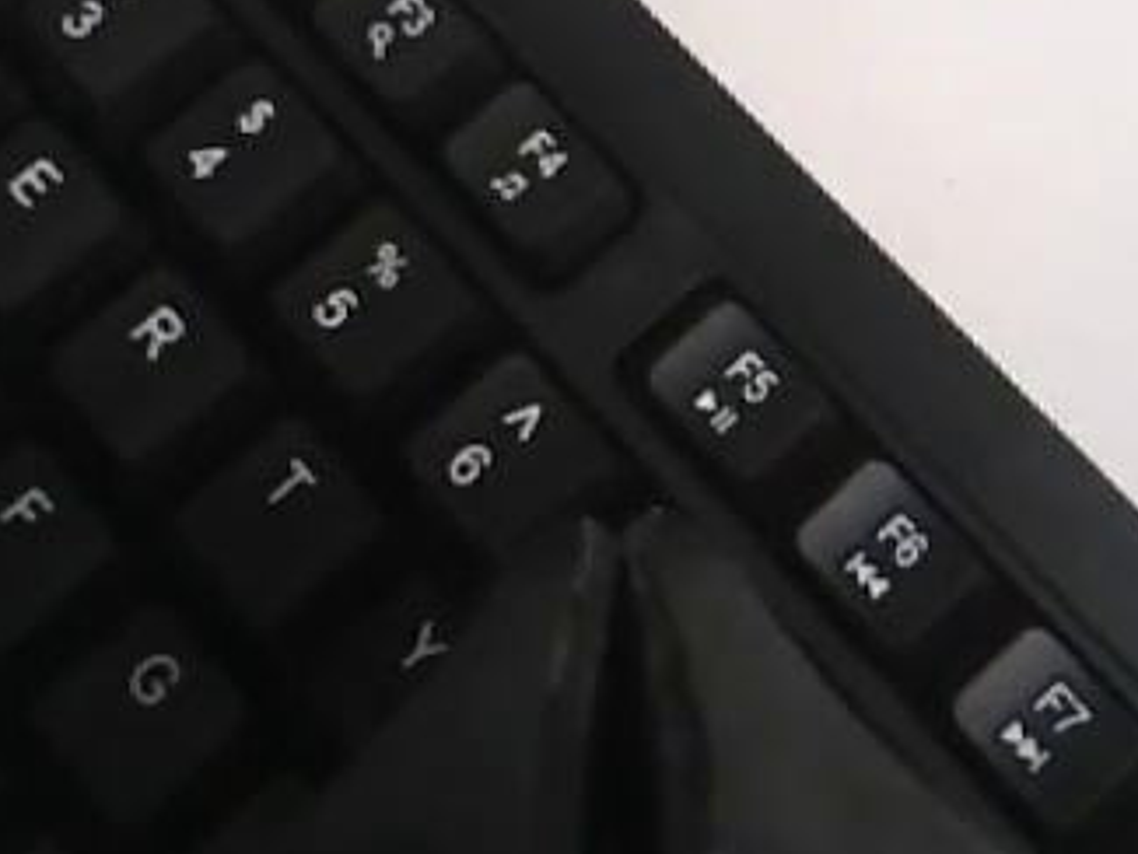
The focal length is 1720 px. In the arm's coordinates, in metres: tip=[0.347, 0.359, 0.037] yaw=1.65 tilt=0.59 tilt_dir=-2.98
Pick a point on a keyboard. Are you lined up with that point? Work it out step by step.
Keyboard: at (92, 211)
Where the gripper would land: (622, 715)
Offset right in the image ≈ -0.051 m
Offset up in the image ≈ 0.045 m
Image right, in the arm's axes = (cos(yaw), sin(yaw)) = (cos(1.65), sin(1.65)) = (-0.079, 0.997)
Image up, in the arm's axes = (-sin(yaw), cos(yaw)) = (-0.997, -0.079)
Move = offset right × image right + offset up × image up = -0.051 × (-0.079, 0.997) + 0.045 × (-0.997, -0.079) = (-0.041, -0.054) m
New position = tip + move = (0.347, 0.359) + (-0.041, -0.054) = (0.306, 0.305) m
Length of the move = √((-0.041)² + (-0.054)²) = 0.068 m
Lined up (within 0.02 m)? 0.068 ≥ 0.02, so no
